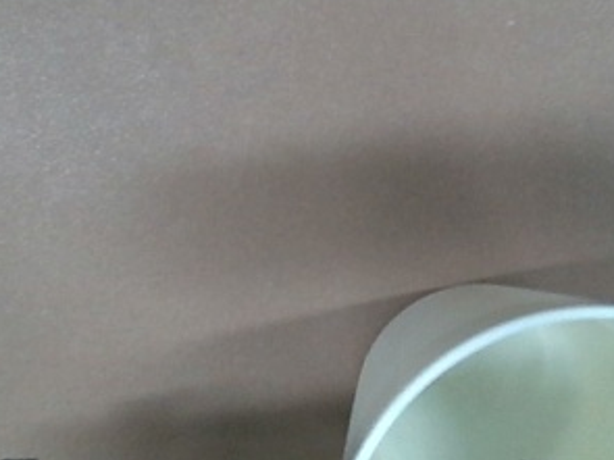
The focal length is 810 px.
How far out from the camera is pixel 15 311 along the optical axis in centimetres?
19.7

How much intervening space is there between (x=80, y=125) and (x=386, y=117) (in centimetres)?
7.3

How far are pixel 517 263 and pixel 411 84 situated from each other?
0.051 meters

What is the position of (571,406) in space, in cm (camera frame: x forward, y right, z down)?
(19.6, 6.5, 4.3)

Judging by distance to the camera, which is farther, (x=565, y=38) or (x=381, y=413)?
(x=565, y=38)

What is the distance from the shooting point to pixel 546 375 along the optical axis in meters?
0.198

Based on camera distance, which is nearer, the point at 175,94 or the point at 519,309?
the point at 519,309

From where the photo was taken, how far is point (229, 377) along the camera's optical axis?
19.9cm

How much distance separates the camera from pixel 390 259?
0.647 feet

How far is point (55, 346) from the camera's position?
0.650 feet

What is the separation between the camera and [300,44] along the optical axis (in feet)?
0.631

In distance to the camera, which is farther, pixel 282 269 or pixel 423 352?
pixel 282 269

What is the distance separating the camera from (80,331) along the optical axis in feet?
0.649

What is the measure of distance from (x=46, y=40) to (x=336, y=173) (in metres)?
0.076

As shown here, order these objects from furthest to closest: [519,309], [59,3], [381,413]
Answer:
[59,3] > [519,309] > [381,413]

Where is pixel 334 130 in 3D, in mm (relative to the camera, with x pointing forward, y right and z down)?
(194, 7, -24)

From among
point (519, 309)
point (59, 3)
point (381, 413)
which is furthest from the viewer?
point (59, 3)

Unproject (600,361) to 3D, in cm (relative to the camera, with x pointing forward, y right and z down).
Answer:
(19.1, 7.0, 3.1)

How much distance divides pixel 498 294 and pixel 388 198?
3.5 cm

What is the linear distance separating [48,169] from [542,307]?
4.66 inches

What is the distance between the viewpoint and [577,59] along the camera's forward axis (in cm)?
19.3

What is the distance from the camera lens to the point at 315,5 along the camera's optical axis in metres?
0.191

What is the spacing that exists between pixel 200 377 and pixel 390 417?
87 mm
